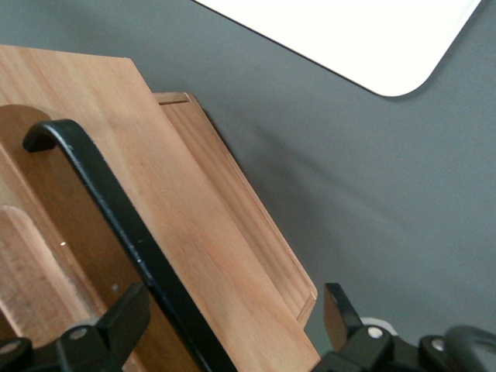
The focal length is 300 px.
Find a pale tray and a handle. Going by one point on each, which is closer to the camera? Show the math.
Pale tray: at (372, 39), depth ≈ 29.8 cm
Handle: at (117, 210), depth ≈ 13.9 cm
Depths: 13.9 < 29.8
Answer: handle
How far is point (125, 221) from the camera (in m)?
0.140
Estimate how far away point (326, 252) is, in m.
0.396
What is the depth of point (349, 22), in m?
0.303
